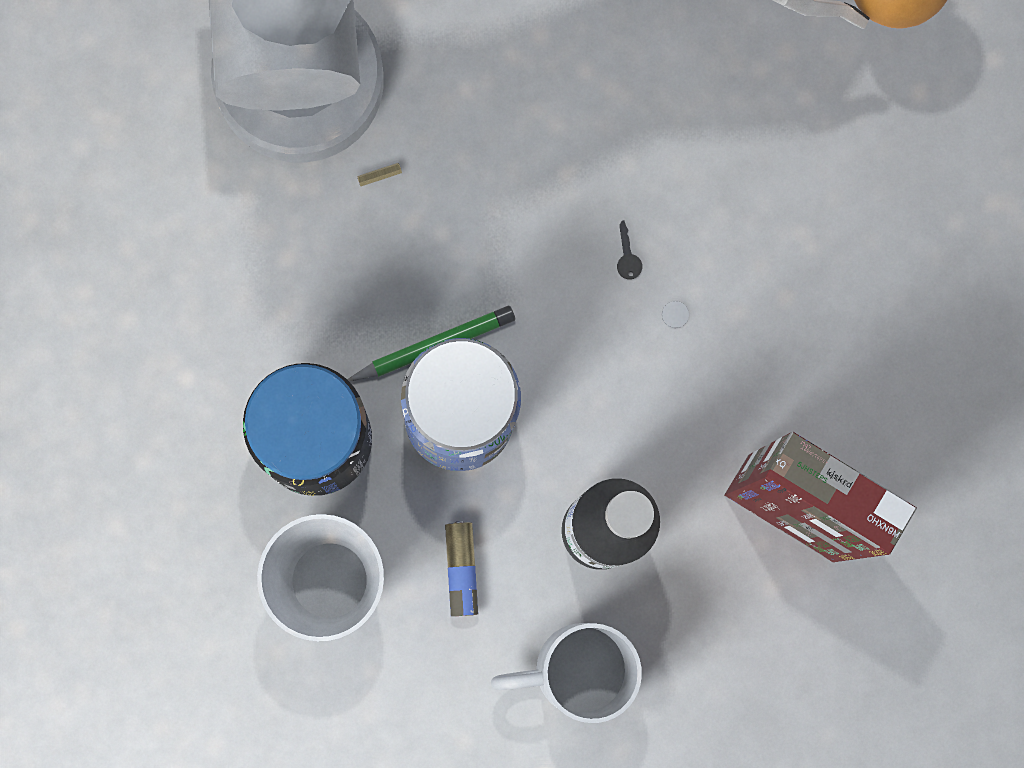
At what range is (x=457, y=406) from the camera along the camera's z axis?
1.283 meters

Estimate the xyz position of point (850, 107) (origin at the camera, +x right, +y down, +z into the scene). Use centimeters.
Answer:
(26.9, -22.0, 147.6)

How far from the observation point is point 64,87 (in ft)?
4.768

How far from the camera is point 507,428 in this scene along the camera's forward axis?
4.264ft

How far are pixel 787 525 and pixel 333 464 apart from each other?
0.349m

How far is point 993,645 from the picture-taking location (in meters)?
1.426

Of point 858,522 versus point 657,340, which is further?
point 657,340

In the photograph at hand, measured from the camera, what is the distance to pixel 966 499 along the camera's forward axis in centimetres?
144.0

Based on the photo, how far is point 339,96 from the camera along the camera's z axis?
1318mm

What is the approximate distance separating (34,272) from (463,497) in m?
0.375

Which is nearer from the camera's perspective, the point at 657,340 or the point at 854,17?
the point at 854,17

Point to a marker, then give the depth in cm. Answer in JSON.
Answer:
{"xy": [416, 348], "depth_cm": 142.5}

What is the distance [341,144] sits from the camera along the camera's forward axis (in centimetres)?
143.2

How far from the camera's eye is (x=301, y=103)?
132.7 centimetres

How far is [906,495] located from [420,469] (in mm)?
377

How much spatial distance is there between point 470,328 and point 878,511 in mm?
356

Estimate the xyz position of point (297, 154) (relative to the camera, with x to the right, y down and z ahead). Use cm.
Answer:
(-16.5, -17.6, 142.4)
